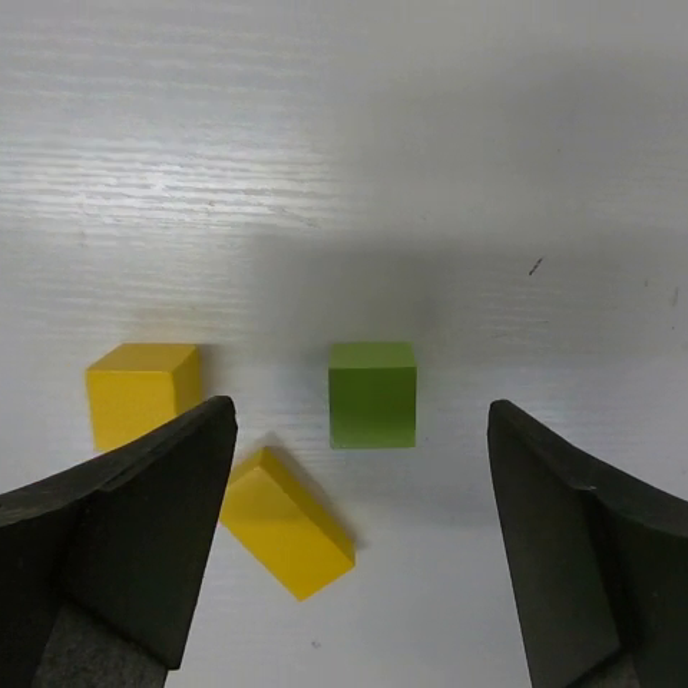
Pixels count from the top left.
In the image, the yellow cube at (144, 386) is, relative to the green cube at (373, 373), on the left.
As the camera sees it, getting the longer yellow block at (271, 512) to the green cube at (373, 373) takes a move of 0.033 m right, 0.047 m up and 0.026 m back.
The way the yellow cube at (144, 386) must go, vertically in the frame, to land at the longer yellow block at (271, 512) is down.
